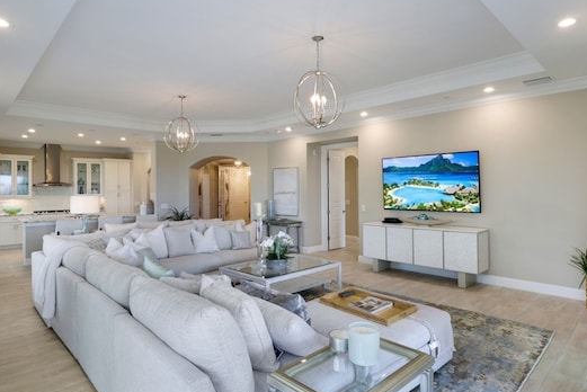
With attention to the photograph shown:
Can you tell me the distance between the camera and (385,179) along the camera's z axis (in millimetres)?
6256

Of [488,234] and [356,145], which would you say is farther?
[356,145]

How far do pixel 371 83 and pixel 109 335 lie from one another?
14.5 ft

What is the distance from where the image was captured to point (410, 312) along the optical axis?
2.74m

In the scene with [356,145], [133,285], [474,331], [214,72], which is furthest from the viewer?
[356,145]

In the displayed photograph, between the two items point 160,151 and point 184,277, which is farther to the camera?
point 160,151

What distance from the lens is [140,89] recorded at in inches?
202

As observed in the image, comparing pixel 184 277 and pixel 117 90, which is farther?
pixel 117 90

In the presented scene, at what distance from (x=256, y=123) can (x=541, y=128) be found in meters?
4.97

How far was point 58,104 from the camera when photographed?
5.91 metres

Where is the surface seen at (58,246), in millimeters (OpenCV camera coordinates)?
(-2382, 506, 3599)

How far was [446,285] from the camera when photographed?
5156 mm

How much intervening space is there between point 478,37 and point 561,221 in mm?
2646

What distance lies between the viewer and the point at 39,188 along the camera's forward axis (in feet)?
31.3

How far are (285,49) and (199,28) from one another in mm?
926

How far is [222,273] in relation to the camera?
14.6 ft

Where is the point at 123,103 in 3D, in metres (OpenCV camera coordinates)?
(-2.83, -1.55, 5.90)

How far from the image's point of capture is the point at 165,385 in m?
1.58

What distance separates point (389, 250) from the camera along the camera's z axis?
18.9 ft

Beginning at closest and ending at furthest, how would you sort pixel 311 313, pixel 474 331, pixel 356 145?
1. pixel 311 313
2. pixel 474 331
3. pixel 356 145

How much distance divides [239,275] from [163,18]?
2776 mm

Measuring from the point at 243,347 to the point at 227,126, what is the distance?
21.2ft

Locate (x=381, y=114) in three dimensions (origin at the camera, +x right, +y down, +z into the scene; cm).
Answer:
(151, -141, 617)
